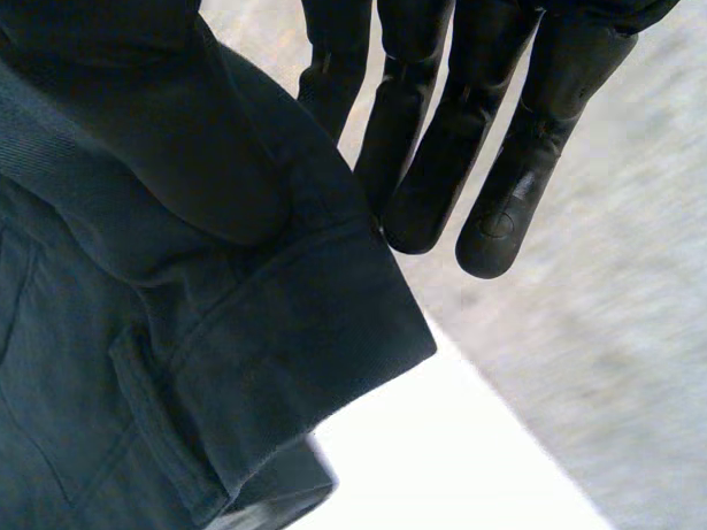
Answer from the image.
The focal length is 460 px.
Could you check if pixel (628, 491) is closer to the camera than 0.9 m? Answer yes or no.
yes
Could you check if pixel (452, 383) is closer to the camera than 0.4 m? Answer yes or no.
no
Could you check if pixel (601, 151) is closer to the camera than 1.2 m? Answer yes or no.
yes
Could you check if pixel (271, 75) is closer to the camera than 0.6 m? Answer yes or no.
no
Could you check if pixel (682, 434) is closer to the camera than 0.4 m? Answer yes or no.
no
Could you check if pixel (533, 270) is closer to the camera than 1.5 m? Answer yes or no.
yes
